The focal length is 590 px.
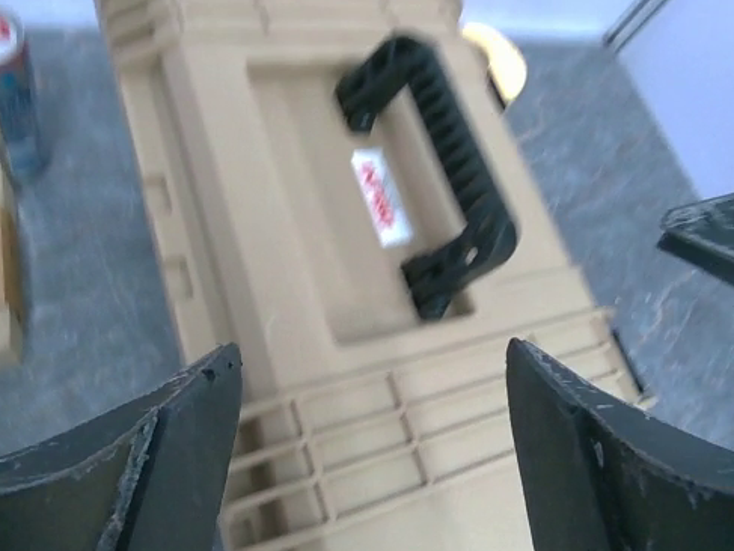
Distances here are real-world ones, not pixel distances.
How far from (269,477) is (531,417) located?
0.500 ft

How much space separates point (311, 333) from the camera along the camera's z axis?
0.880ft

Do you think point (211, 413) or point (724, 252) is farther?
point (724, 252)

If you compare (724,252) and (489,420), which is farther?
(724,252)

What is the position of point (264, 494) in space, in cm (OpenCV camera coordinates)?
(-4.2, 9.0, 24.1)

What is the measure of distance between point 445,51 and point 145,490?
13.91 inches

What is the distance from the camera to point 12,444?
0.40 meters

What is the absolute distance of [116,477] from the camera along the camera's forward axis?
0.08 metres

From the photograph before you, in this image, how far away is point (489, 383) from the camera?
0.29m

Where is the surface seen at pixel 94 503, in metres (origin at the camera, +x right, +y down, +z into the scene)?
(-0.034, 0.028, 0.073)

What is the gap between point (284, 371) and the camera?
25.6 cm

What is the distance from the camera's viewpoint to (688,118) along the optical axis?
82.0 centimetres

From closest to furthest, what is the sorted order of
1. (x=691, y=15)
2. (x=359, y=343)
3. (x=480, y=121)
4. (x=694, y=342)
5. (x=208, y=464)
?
(x=208, y=464)
(x=359, y=343)
(x=480, y=121)
(x=694, y=342)
(x=691, y=15)

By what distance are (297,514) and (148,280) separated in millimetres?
296

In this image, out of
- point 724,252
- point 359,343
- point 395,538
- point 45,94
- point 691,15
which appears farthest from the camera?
point 691,15

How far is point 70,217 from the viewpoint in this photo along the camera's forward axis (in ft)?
1.57

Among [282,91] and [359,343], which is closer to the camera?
[359,343]

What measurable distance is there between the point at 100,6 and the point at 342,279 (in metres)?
0.21

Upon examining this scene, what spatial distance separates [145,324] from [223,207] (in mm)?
220

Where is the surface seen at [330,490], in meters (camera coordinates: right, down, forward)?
(-0.015, 0.089, 0.243)

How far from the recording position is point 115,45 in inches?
12.83

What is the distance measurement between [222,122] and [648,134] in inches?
27.49

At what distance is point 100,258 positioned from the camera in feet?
1.55
